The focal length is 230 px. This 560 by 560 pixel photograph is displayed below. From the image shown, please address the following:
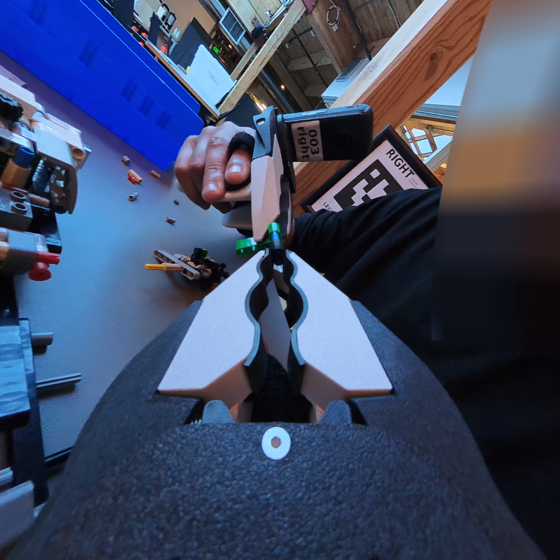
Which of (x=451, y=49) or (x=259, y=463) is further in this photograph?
(x=451, y=49)

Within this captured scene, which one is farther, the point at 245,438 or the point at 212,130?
the point at 212,130

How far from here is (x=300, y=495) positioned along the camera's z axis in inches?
1.68

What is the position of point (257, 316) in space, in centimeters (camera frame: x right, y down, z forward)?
(-1.0, 1.6, 10.4)

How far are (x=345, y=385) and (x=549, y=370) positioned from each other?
0.267 meters

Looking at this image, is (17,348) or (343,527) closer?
(343,527)

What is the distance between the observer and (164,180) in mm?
363

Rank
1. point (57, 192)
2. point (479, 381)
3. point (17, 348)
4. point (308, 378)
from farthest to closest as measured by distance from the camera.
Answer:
point (479, 381) > point (57, 192) > point (17, 348) > point (308, 378)

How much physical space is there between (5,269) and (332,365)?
5.30 inches

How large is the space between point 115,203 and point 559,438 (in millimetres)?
439

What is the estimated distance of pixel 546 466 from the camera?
18.3 cm

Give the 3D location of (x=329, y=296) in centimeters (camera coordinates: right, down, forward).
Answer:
(2.1, 0.7, 9.9)

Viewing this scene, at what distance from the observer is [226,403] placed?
0.224ft

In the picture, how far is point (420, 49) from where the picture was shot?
0.678m

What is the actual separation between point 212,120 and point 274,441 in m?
3.564

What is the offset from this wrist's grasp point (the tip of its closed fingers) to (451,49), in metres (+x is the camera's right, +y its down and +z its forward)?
(0.508, -0.668, 0.542)

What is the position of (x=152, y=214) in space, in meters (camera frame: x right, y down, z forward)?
(-0.149, -0.077, 0.274)

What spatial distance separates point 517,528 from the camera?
0.042 m

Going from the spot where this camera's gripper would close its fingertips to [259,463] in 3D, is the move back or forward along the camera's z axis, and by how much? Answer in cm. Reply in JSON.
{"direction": "back", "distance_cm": 10.6}

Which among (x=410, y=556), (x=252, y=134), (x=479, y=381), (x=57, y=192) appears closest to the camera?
(x=410, y=556)

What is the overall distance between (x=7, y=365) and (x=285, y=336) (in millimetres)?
258

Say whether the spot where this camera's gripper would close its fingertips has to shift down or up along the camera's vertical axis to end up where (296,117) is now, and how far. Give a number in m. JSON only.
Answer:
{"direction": "up", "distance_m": 0.149}

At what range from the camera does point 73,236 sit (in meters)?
0.174

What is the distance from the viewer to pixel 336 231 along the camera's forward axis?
1.473ft

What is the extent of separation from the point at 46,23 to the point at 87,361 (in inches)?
15.06

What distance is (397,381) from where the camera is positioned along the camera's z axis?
0.217ft

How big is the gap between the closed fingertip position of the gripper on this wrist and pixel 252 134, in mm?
132
